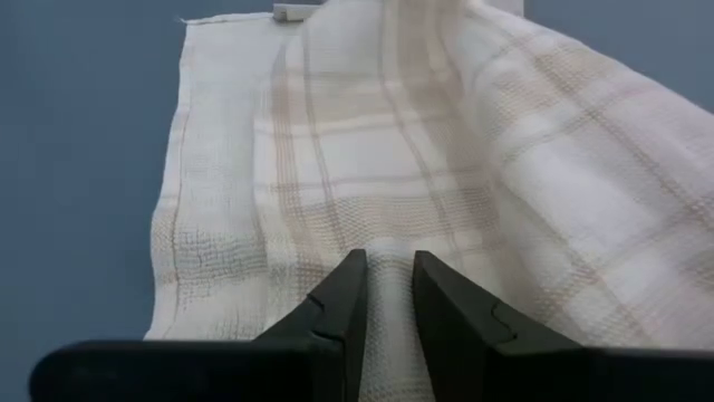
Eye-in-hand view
If I'm looking through this camera, how far away is the towel located at (386, 267) in centimeters?
10.6 centimetres
how far left-right is the towel located at (386, 267) relative to the hand
(Unit: centimeters)
0.2 centimetres left
